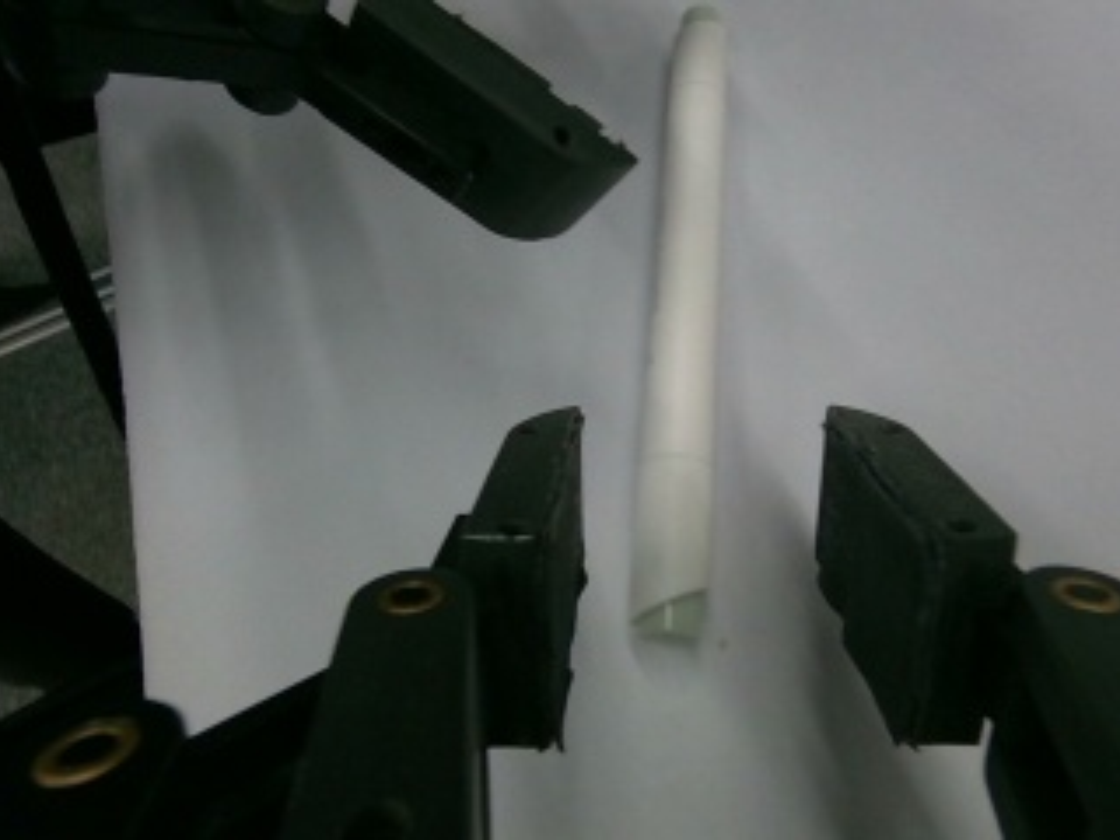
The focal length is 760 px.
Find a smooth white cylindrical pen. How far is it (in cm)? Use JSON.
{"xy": [673, 491], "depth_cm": 12.9}
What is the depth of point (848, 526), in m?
0.09
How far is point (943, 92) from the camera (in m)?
0.17
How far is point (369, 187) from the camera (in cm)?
18.3
